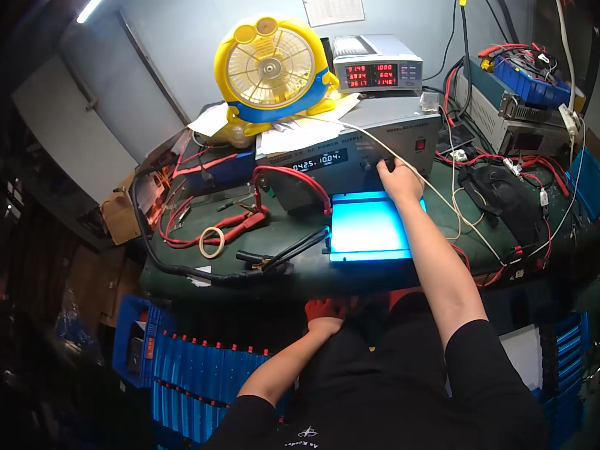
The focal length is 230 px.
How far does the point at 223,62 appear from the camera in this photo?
14.77 inches

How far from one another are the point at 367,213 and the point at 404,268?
0.17 m

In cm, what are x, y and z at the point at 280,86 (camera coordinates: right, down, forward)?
(-5.8, -35.6, 51.5)

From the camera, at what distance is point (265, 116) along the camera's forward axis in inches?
19.47

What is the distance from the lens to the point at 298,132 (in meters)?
0.47

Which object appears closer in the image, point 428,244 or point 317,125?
point 428,244

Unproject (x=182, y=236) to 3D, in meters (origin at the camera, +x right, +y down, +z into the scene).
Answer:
(-0.411, 0.040, 0.727)

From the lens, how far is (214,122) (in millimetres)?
617

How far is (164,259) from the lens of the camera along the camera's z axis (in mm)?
708

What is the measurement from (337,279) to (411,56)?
592mm

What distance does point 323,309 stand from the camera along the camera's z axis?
647 millimetres

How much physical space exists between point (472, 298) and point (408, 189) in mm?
257

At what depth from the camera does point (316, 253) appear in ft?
1.79

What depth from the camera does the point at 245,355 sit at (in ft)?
2.37

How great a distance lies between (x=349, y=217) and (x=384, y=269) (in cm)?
15.0

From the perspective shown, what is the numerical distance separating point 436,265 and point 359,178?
0.29 meters

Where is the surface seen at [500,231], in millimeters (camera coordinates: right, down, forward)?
(512, 16, 422)

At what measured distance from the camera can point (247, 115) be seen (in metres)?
0.48

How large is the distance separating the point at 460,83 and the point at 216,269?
114.1 cm
